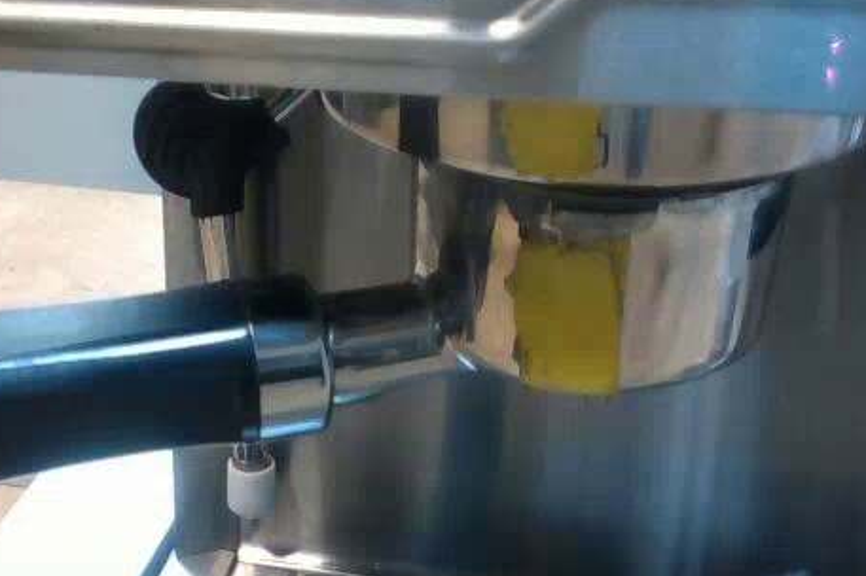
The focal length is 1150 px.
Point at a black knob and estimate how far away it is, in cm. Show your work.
Position in the image: (194, 137)
Endpoints: (164, 191), (235, 97)
Apparent size = sqrt((235 - 164)**2 + (191 - 97)**2) = 118 px
Real size ~ 2.6 cm
Depth = focal length * real size / apparent size = 1150 * 2.6 / 118 = 25.3 cm
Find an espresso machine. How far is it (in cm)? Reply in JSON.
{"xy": [298, 4], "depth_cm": 13.1}
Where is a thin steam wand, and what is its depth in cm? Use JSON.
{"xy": [243, 478], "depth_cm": 29.9}
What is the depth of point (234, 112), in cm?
25.1
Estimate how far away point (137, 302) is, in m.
0.183
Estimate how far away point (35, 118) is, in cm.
111.8
